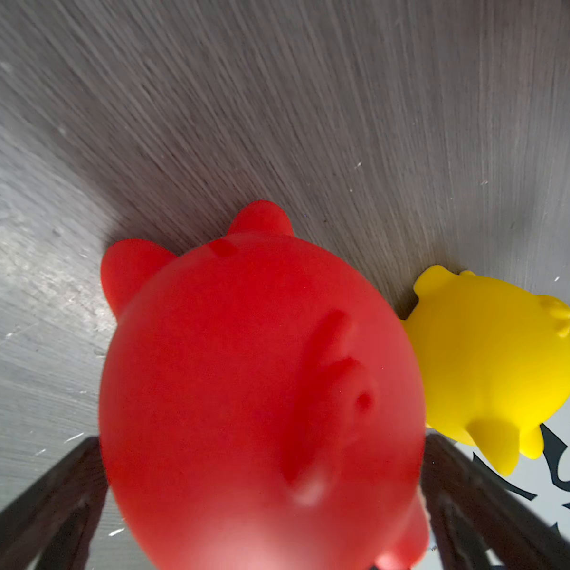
The distance from the gripper fingertips to the yellow piggy bank is what (inches)? Just the number.

6.9

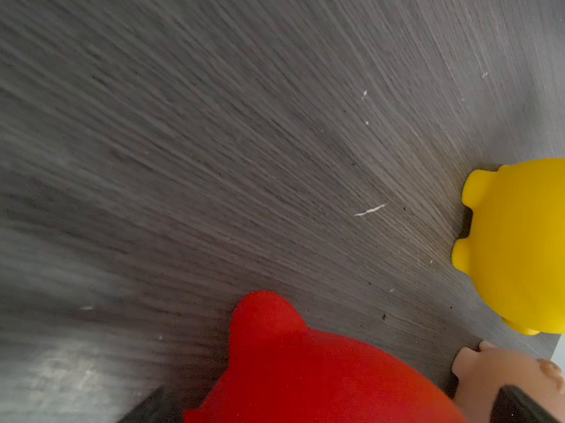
The distance from the gripper fingertips to the yellow piggy bank is what (inches)? Just the number.

6.5

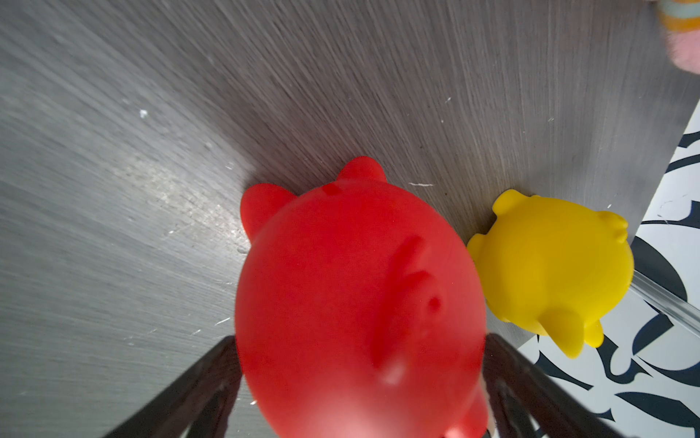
The distance from the gripper fingertips to the yellow piggy bank is what (inches)? Just the number.

6.7

